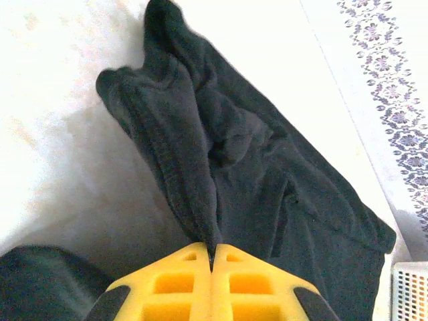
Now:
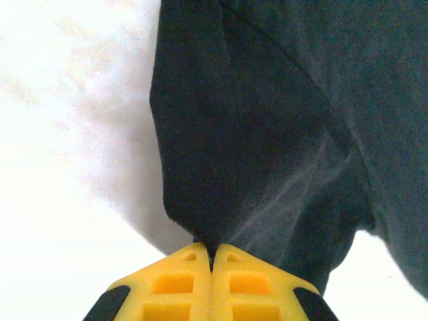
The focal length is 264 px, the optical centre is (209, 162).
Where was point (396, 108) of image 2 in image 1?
hidden
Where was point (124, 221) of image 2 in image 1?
out of view
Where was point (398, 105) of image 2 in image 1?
hidden
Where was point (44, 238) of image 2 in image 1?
out of view
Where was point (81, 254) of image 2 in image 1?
out of view
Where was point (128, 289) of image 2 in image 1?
on the gripper
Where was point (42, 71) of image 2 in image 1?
out of view
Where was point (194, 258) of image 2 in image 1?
on the gripper
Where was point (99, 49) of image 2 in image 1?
out of view
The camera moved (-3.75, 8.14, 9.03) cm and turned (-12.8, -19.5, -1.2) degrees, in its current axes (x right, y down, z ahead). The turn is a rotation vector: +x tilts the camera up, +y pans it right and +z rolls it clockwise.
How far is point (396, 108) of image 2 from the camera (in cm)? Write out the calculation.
Same point in image 1: hidden, so can't triangulate
Depth by eye: about 20.0 cm
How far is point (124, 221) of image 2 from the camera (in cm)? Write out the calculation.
Same point in image 1: out of view, so can't triangulate
Depth by eye: about 14.6 cm
